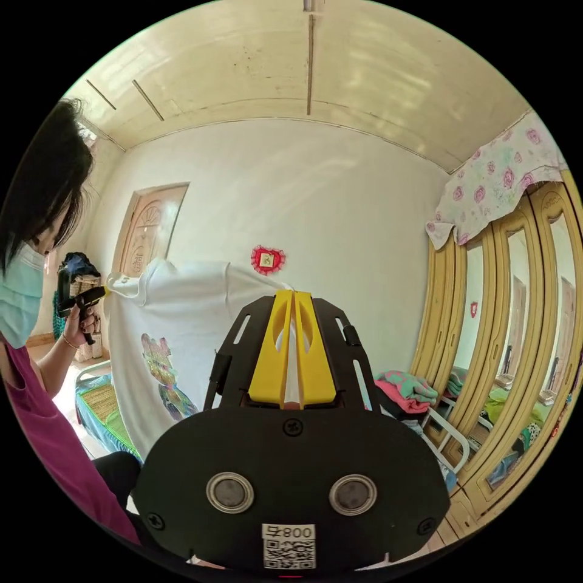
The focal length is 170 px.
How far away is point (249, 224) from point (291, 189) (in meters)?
0.585

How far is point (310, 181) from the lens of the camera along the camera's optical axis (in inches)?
63.22

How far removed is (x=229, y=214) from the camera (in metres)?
1.602

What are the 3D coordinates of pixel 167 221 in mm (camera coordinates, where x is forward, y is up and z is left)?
(1610, 893, 1526)

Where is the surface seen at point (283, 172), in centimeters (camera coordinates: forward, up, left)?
(161.4, 136.8, 11.9)

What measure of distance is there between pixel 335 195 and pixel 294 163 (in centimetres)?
63.2

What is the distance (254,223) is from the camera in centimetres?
161.1

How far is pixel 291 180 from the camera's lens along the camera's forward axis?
160.9 cm

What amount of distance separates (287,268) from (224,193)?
114.0 centimetres

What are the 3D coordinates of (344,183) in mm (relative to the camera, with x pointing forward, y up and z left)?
(1565, 1214, -543)

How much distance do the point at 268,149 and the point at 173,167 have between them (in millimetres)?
1327

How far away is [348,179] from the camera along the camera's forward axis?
1.557m

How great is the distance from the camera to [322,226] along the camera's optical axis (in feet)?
5.192

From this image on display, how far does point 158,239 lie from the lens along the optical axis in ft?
5.337

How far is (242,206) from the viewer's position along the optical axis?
1.606 m

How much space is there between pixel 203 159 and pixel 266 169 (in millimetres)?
925

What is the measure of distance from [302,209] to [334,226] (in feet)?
1.230

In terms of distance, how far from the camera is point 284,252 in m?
1.615
